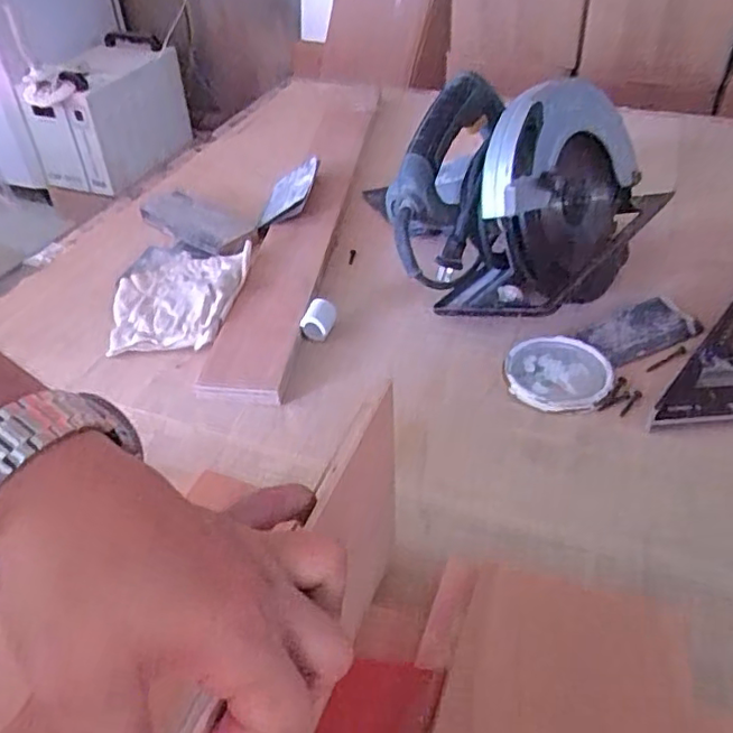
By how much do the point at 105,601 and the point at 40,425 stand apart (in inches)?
2.44

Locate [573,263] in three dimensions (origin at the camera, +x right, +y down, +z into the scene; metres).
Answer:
(0.191, -0.095, 0.629)

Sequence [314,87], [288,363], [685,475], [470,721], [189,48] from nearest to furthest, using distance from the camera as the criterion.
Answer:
1. [470,721]
2. [685,475]
3. [288,363]
4. [314,87]
5. [189,48]

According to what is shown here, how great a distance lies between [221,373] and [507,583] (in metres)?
0.321

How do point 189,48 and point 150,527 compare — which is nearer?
point 150,527

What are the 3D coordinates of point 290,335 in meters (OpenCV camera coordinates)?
(-0.071, -0.029, 0.644)

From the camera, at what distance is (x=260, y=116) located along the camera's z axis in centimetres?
115.1

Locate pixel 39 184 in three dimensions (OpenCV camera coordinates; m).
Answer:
(-1.002, -0.559, 2.093)

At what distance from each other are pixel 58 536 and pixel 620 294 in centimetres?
56.7

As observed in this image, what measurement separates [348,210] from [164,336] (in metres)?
0.283

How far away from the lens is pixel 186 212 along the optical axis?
2.714 ft

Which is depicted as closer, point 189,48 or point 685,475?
point 685,475

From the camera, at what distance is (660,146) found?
0.902 metres

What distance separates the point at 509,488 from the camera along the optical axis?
52.0 centimetres

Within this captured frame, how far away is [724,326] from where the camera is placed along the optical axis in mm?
605

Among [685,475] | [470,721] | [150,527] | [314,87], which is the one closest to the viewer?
[150,527]

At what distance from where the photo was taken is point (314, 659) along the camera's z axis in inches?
9.79

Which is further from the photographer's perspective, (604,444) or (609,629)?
(604,444)

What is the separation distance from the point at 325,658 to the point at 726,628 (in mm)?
297

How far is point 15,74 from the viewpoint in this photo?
5.776 ft

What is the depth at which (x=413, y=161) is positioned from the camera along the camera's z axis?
0.620 m

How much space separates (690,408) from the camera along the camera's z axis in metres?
0.548

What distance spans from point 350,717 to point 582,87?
0.515 metres
